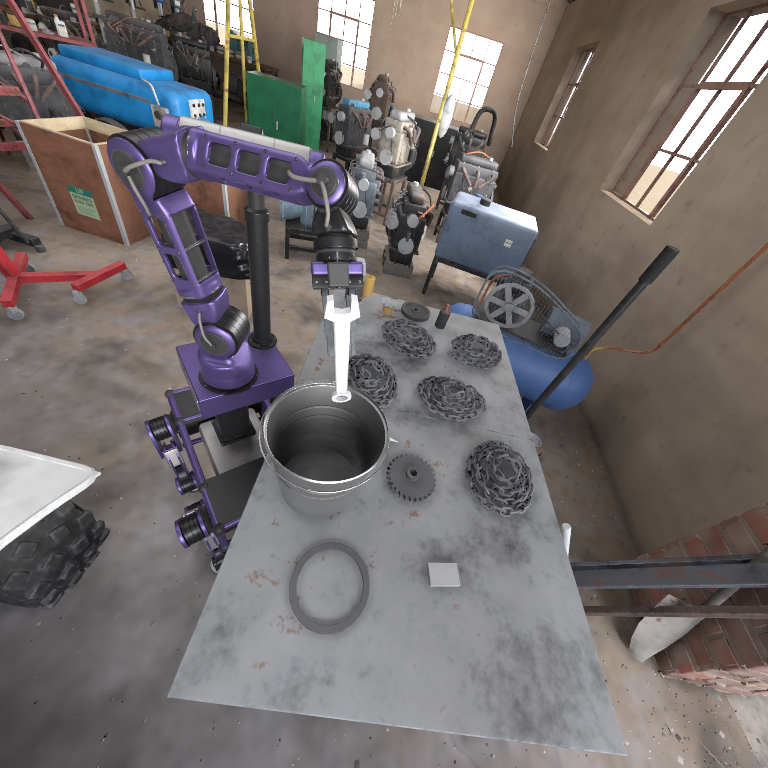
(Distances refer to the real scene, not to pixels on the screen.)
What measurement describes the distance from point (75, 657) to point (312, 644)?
106.8cm

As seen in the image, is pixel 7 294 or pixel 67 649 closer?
pixel 67 649

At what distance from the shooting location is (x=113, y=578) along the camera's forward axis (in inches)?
49.19

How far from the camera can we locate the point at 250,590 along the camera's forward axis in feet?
2.265

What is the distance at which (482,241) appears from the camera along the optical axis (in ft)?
9.625

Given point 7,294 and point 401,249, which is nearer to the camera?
point 7,294

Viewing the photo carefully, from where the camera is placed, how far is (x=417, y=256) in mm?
4098

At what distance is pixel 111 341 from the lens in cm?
205.0

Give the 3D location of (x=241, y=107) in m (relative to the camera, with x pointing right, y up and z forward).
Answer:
(-3.603, 6.992, 8.163)

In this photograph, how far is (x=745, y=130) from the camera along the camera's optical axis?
6.310 ft

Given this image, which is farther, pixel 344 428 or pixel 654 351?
pixel 654 351

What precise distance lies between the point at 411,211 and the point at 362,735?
3.490 metres

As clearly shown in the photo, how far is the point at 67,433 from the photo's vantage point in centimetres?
159.2

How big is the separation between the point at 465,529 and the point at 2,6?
8.704 m

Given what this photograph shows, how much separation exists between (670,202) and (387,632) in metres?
3.234

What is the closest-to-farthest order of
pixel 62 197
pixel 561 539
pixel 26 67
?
pixel 561 539, pixel 62 197, pixel 26 67

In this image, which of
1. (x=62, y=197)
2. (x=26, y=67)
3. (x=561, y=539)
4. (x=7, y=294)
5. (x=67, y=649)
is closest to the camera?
(x=561, y=539)

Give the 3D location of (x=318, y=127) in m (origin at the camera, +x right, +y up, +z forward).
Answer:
(-1.212, 4.746, 5.973)

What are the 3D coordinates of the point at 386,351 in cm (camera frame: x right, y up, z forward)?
(1.1, 13.7, 136.6)

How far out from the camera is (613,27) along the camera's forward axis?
4.073 metres

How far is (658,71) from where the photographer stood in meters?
2.913

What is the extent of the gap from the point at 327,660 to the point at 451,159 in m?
6.342

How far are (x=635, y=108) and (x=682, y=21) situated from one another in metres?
0.589
